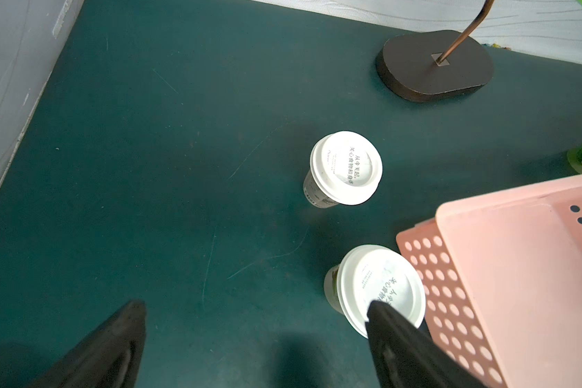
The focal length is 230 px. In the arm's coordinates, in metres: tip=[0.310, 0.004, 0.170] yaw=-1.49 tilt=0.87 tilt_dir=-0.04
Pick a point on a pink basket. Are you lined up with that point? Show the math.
Pink basket: pixel (501, 255)
Going straight down, the gripper lands at: (235, 298)
Error right in the image ≈ 0.338 m
Error up in the image ≈ 0.043 m
Image right, in the arm's axes = (cos(yaw), sin(yaw)) = (cos(-1.49), sin(-1.49)) = (0.081, -0.997)
Image up, in the arm's axes = (-sin(yaw), cos(yaw)) = (0.997, 0.081)
Move = error right × image right + error up × image up = 0.338 × (0.081, -0.997) + 0.043 × (0.997, 0.081) = (0.070, -0.334) m
New position = tip + move = (0.310, 0.004) + (0.070, -0.334) = (0.380, -0.330) m
Distance to move = √(0.070² + (-0.334)²) = 0.341 m
Lined up (within 0.02 m)? 0.341 ≥ 0.02, so no
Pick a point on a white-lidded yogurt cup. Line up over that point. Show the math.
White-lidded yogurt cup: pixel (342, 179)
Going straight down, the gripper lands at: (235, 298)
Error right in the image ≈ 0.101 m
Error up in the image ≈ 0.104 m
Image right, in the arm's axes = (cos(yaw), sin(yaw)) = (cos(-1.49), sin(-1.49)) = (0.081, -0.997)
Image up, in the arm's axes = (-sin(yaw), cos(yaw)) = (0.997, 0.081)
Move = error right × image right + error up × image up = 0.101 × (0.081, -0.997) + 0.104 × (0.997, 0.081) = (0.112, -0.092) m
New position = tip + move = (0.310, 0.004) + (0.112, -0.092) = (0.422, -0.088) m
Distance to move = √(0.112² + (-0.092)²) = 0.145 m
Lined up already (within 0.02 m)? 0.145 ≥ 0.02, so no
